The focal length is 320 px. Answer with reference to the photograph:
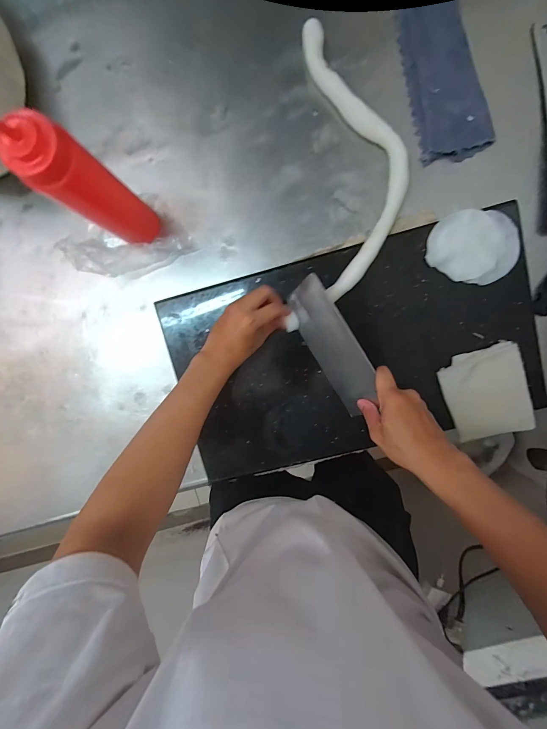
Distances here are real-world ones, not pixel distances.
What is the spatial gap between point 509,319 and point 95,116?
71.0 centimetres

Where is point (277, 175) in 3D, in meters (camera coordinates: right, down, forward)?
(0.007, -0.299, 0.500)

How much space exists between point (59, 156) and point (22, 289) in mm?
328

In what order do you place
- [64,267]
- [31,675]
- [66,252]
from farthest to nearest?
[64,267] > [66,252] > [31,675]

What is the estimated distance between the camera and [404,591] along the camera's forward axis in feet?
1.25

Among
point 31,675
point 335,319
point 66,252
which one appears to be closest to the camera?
point 31,675

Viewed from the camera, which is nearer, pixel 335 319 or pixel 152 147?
pixel 335 319

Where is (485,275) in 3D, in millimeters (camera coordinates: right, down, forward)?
(310, -130, 463)

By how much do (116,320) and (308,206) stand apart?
0.36 m

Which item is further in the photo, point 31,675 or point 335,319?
point 335,319

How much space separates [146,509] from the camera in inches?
12.87

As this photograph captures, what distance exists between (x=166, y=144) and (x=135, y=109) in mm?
66

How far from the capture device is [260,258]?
506mm

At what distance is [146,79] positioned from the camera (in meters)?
0.49

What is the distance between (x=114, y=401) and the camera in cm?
54.4

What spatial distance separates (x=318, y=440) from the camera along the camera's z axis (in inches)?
20.23

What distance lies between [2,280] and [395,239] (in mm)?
652

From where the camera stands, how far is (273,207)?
50.3 cm

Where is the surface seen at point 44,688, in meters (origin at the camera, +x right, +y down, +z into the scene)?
(-0.134, 0.190, 0.185)

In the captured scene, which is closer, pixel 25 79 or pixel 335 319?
pixel 335 319

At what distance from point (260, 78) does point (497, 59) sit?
355mm

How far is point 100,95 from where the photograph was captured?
1.620 ft

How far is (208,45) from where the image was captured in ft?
1.58
